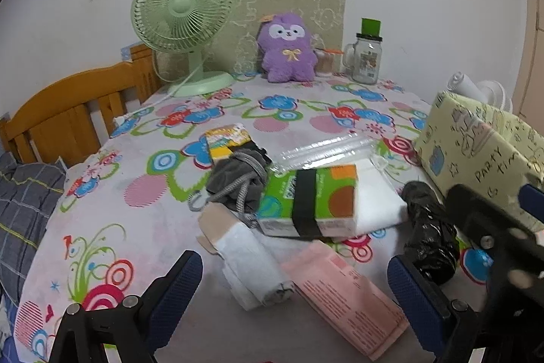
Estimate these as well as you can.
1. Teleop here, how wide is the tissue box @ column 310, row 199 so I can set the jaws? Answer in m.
About 0.071 m
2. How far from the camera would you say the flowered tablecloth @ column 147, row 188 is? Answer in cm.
About 22.3 cm
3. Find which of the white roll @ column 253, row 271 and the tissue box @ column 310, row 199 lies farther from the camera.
The tissue box
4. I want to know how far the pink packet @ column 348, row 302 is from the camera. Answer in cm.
About 13.3 cm
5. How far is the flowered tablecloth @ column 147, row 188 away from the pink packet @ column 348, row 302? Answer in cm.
About 22.9 cm
